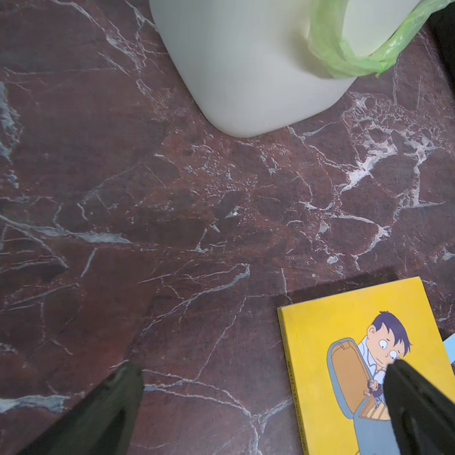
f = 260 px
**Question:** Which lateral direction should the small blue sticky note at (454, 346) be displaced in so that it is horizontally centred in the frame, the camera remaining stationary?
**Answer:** Left.

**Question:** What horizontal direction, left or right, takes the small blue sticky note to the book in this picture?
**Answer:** Left.

